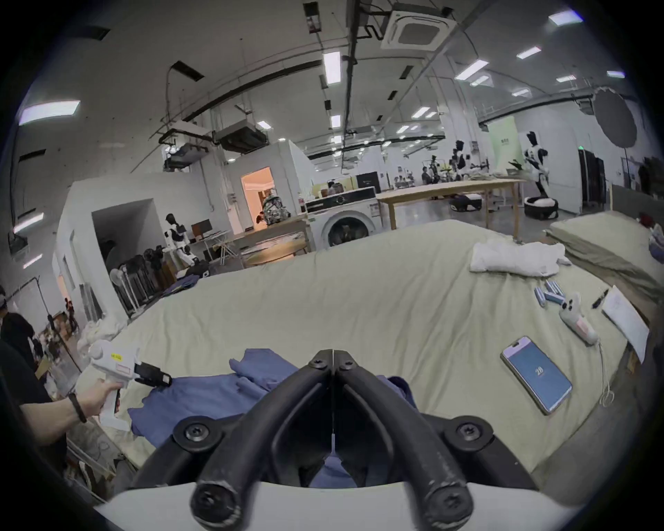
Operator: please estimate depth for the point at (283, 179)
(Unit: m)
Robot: about 6.025 m
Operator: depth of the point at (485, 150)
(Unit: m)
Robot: about 4.368 m
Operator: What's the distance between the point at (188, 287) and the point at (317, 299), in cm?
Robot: about 100.5 cm
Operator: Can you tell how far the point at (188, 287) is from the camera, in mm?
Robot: about 1061 mm
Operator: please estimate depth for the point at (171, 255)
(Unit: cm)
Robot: about 405.1 cm
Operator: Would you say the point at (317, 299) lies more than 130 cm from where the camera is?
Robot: nope
